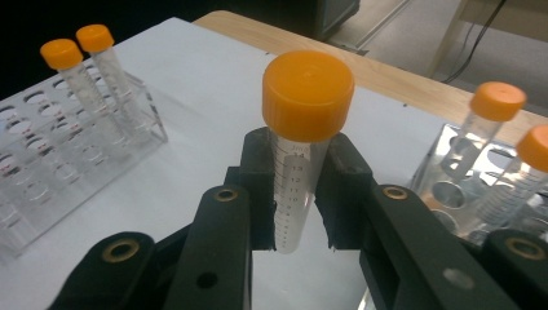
**Would you say the spot at pixel (445, 146) is behind the spot at pixel (398, 23), depth-wise, from the camera's view? Yes or no?**
no

**Point to an orange-capped tube, then give the depth in cm. Answer "n/a" if you can't see it.**
(300, 149), 7 centimetres

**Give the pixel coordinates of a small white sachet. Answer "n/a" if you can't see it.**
n/a

**Say the depth of the spot at pixel (17, 142). (in cm) Round it. Digits only.**
20

